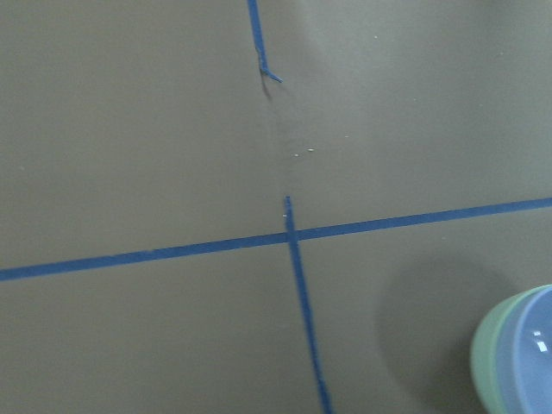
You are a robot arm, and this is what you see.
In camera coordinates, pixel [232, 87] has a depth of 41.0 centimetres.
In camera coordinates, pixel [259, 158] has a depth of 39.9 centimetres.
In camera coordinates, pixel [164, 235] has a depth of 37.0 centimetres.
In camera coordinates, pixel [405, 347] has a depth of 37.8 centimetres.
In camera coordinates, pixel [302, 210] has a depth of 39.4 centimetres.
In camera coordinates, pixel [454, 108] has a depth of 44.3 centimetres.
